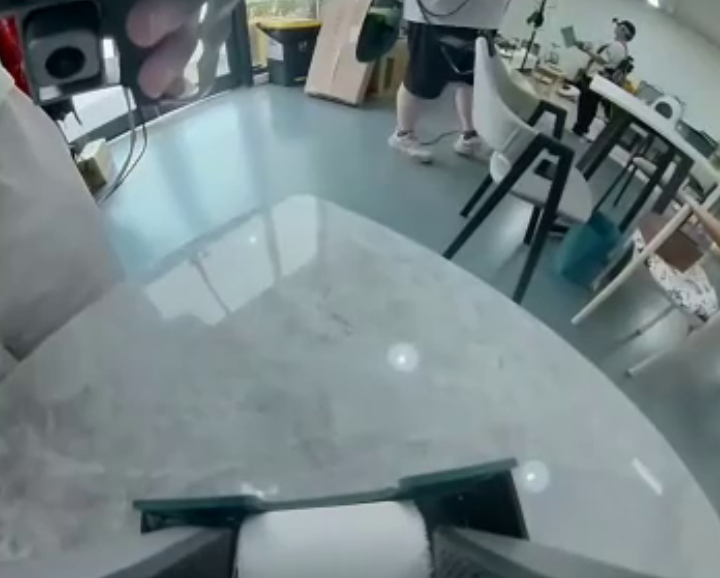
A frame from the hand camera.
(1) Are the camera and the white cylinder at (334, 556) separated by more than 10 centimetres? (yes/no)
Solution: No
